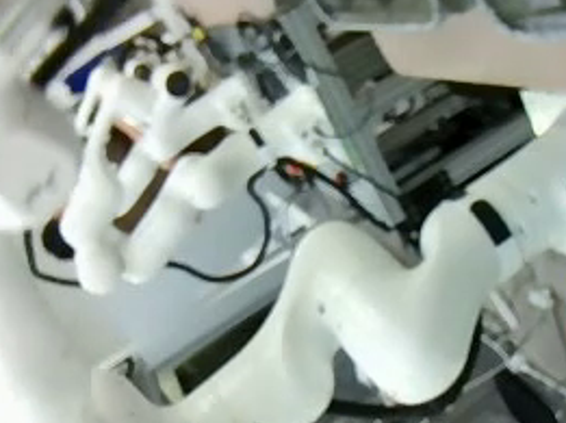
Operator: Using depth, how far is point 512,163 from point 510,200?
Robot: ~62 mm
Operator: Camera distance of point 510,200?
Robot: ~847 mm
Operator: Point 165,105: less than 1200 mm from camera?
Robot: nope
Operator: Work out how far point 512,163 is from the camera's viewpoint.
Robot: ~889 mm
Operator: Judging from the image, how far is point 426,365 from point 35,198?
Robot: ~450 mm
Operator: Please verify whether the lens is less than 260 mm from point 16,50.
Robot: nope
